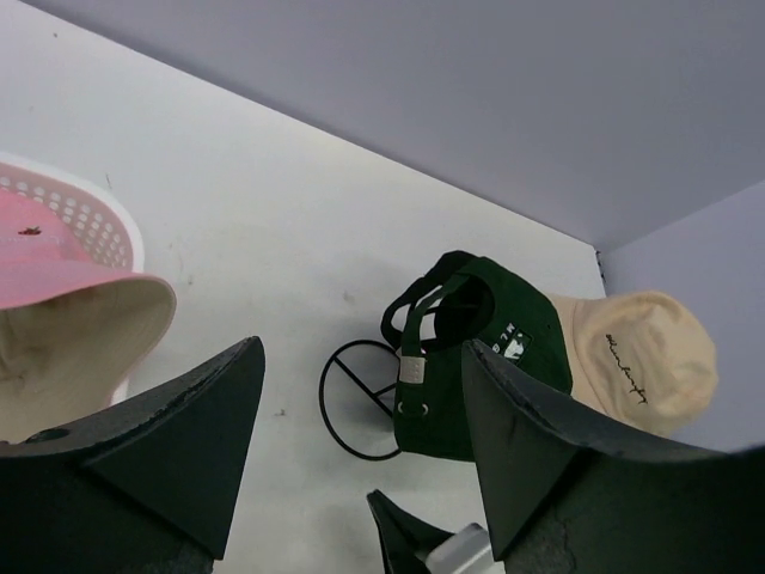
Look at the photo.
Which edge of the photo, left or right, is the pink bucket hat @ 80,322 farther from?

Right

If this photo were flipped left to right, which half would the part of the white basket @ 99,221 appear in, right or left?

Right

